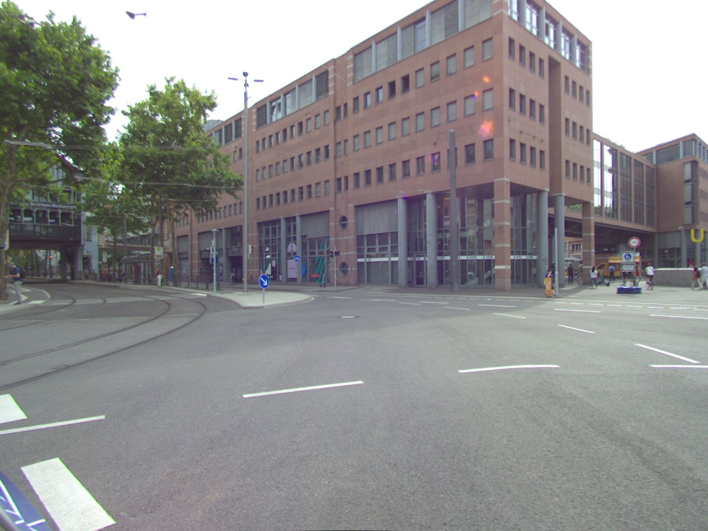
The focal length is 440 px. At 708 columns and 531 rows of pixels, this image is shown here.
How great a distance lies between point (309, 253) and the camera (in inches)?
1705

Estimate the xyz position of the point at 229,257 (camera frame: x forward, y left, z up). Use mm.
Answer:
(55594, 15686, 1024)

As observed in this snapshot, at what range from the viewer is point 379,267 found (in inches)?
1436

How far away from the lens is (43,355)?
8.30 meters

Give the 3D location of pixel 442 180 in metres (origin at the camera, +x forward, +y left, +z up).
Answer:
(30.94, -6.18, 5.76)

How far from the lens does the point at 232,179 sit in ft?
112

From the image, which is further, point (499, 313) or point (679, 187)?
point (679, 187)

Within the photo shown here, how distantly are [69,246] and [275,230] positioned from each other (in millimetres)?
28406

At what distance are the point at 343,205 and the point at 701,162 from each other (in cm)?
6004

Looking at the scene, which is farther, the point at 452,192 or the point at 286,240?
the point at 286,240

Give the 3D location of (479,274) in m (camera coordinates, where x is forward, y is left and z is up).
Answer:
(33.53, -9.45, -0.68)

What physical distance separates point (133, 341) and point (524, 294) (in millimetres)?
23187

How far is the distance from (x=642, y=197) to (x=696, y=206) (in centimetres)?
732

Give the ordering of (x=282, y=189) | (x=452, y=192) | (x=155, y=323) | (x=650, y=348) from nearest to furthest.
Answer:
1. (x=650, y=348)
2. (x=155, y=323)
3. (x=452, y=192)
4. (x=282, y=189)

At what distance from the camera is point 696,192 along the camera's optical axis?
6490 cm

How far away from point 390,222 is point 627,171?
55.8 metres

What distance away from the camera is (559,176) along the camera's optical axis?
33.3 m

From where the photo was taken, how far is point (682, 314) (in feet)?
48.8

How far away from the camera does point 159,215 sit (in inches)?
1770

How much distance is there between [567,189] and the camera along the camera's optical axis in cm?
3376

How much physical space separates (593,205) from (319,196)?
23.7 m

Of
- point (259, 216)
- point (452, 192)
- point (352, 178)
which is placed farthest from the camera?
point (259, 216)

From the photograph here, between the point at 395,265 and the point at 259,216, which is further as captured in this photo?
the point at 259,216
